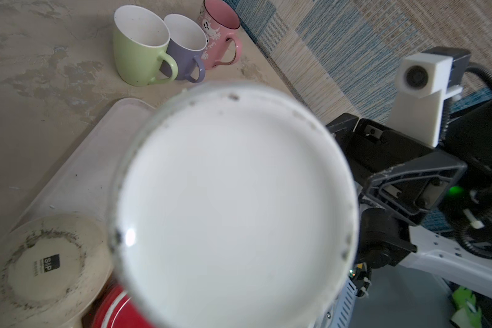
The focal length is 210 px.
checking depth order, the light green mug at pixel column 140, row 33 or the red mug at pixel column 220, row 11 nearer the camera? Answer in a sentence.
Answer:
Between the light green mug at pixel column 140, row 33 and the red mug at pixel column 220, row 11, the one closer to the camera is the light green mug.
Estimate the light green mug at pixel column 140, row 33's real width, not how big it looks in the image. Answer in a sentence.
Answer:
Measured across, the light green mug at pixel column 140, row 33 comes to 8.7 cm.
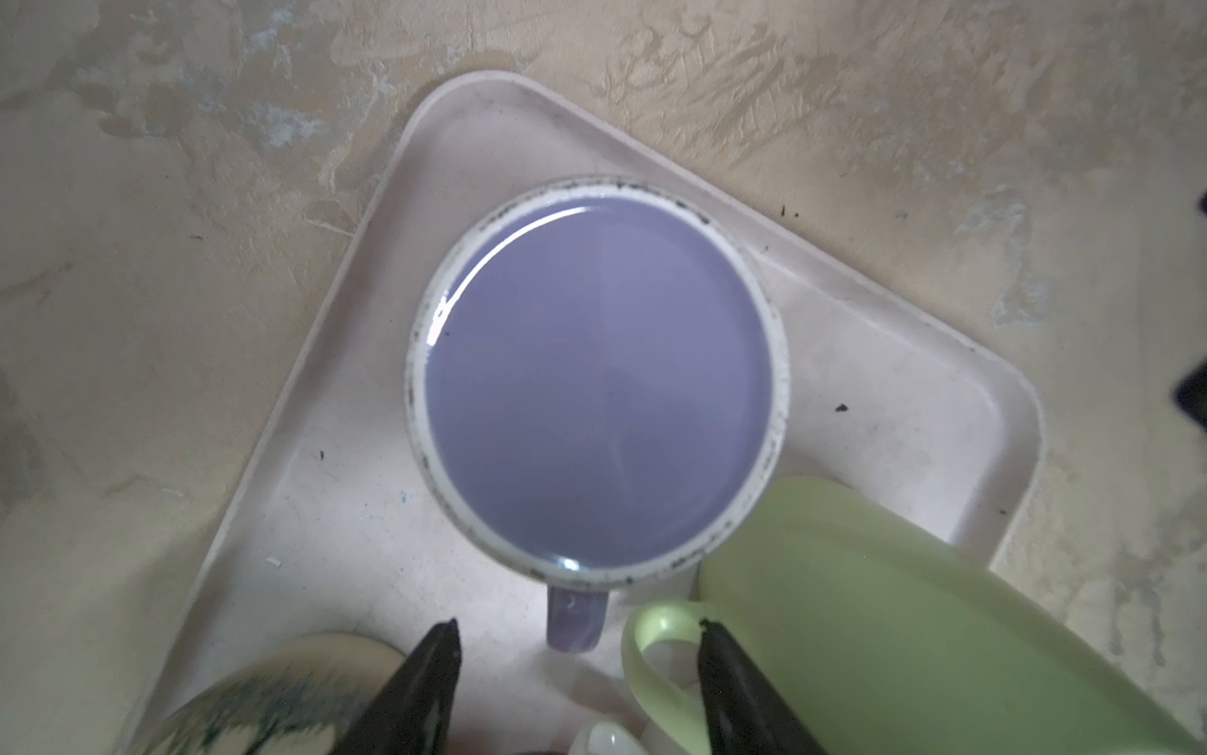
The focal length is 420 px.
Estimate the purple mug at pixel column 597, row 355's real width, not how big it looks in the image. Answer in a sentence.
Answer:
Measured across, the purple mug at pixel column 597, row 355 comes to 7.1 cm.
